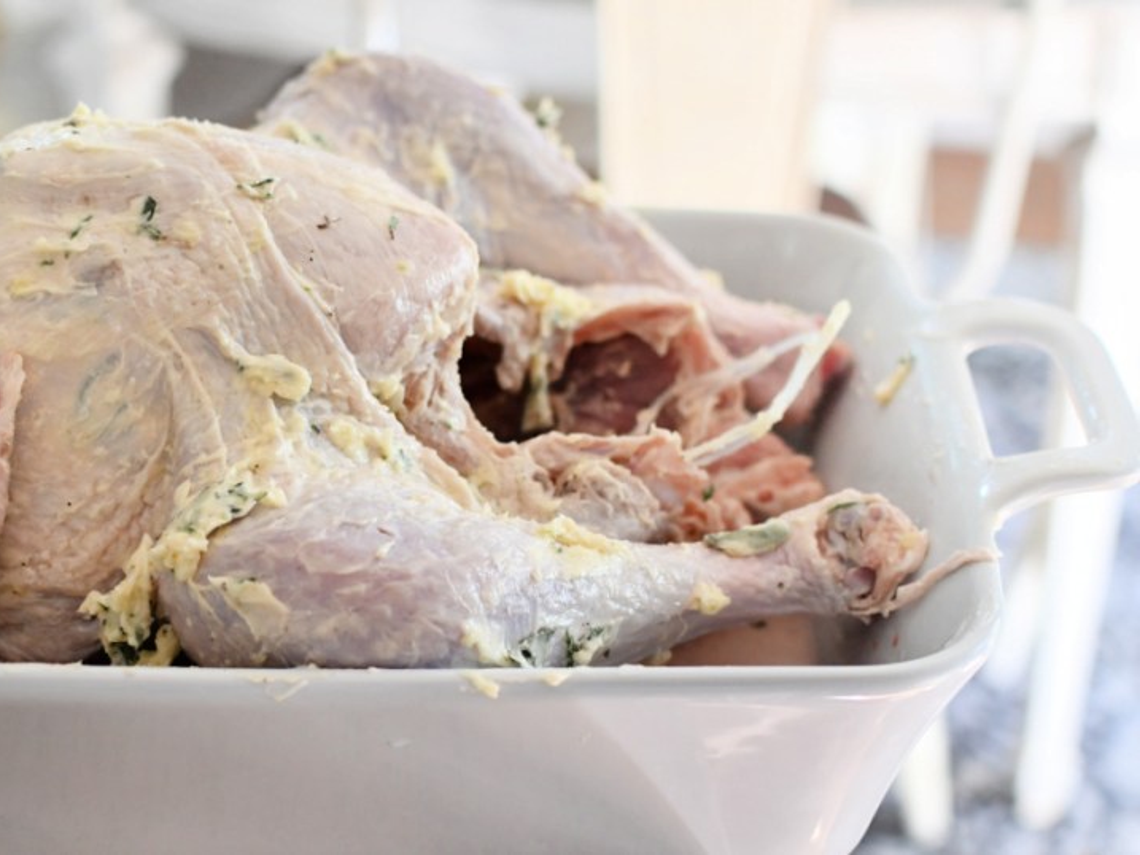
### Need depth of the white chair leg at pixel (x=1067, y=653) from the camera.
61 inches

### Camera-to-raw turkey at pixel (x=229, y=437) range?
32 inches

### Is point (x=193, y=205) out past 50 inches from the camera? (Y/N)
N

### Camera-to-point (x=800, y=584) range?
33 inches

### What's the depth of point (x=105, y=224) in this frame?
33 inches

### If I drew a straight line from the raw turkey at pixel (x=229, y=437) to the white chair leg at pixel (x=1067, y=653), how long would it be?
37 inches

